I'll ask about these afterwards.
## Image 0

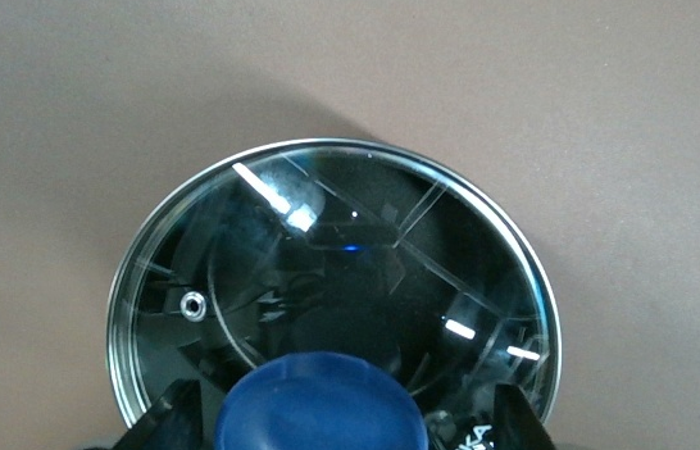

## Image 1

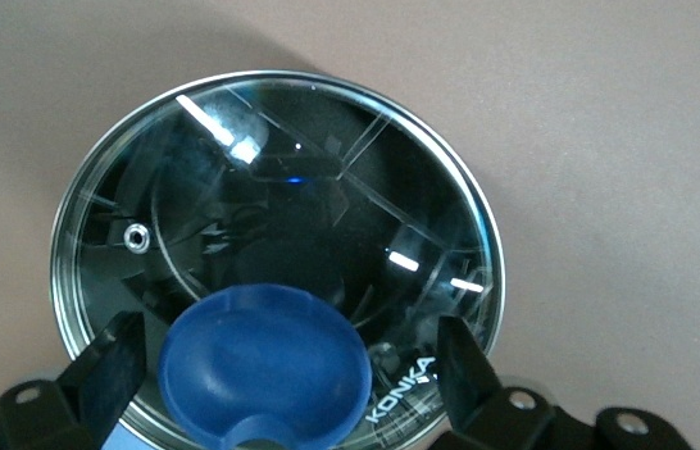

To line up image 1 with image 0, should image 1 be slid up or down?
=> down
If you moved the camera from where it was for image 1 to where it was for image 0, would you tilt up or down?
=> up
